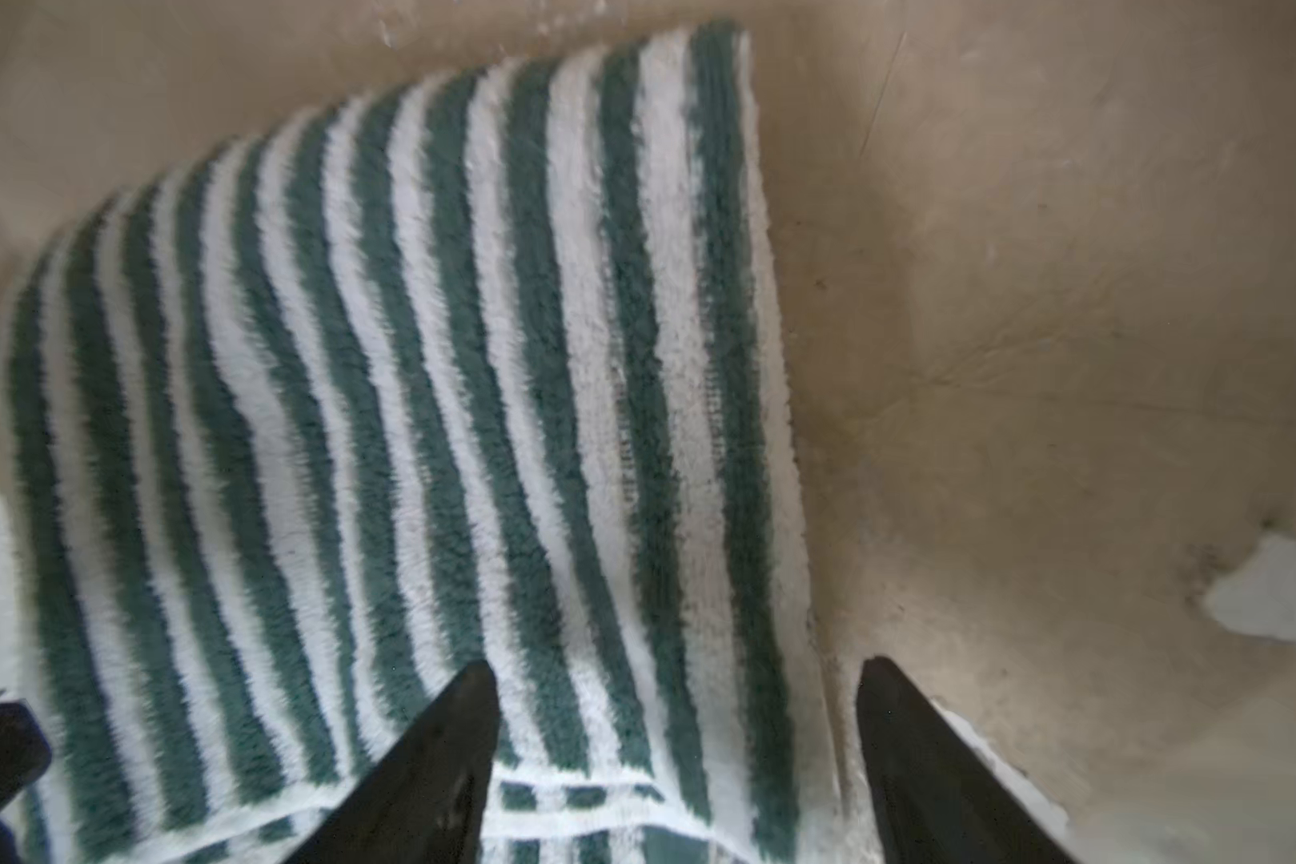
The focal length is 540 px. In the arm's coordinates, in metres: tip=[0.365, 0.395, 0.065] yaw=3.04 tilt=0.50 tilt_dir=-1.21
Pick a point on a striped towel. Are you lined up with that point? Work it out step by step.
Striped towel: pixel (393, 368)
Going straight down, the gripper lands at: (689, 663)
Gap right in the picture ≈ -0.061 m
Gap up in the picture ≈ 0.052 m
Picture right, in the arm's axes = (cos(yaw), sin(yaw)) = (cos(3.04), sin(3.04)) = (-0.995, 0.101)
Picture up, in the arm's axes = (-sin(yaw), cos(yaw)) = (-0.101, -0.995)
Move = gap right × picture right + gap up × picture up = -0.061 × (-0.995, 0.101) + 0.052 × (-0.101, -0.995) = (0.055, -0.058) m
New position = tip + move = (0.365, 0.395) + (0.055, -0.058) = (0.420, 0.337) m
Length of the move = √(0.055² + (-0.058)²) = 0.080 m
Lined up (within 0.02 m)? 0.080 ≥ 0.02, so no
